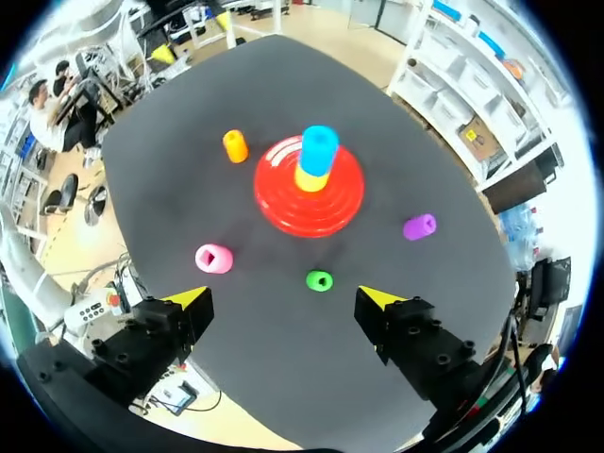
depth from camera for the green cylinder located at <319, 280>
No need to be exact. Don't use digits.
Twenty-four centimetres
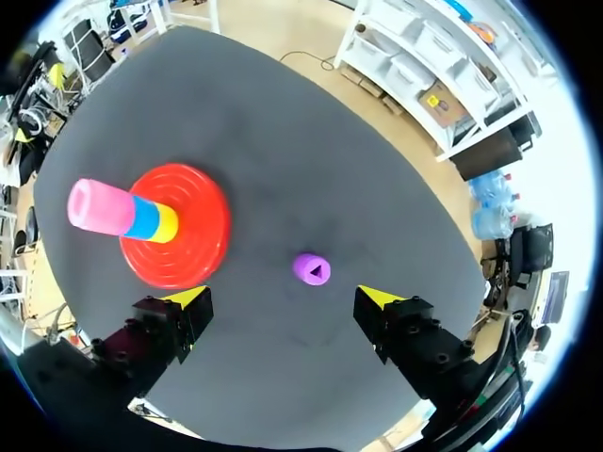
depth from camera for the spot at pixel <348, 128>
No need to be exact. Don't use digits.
Thirty centimetres
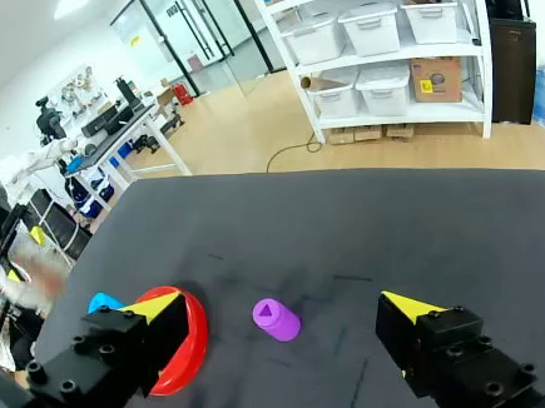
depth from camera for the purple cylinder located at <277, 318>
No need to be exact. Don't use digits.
Twenty-four centimetres
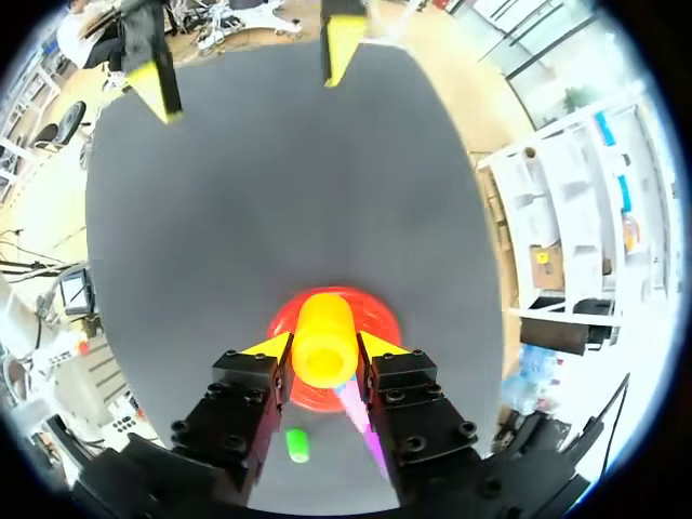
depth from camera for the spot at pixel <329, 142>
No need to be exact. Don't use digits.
Twenty-nine centimetres
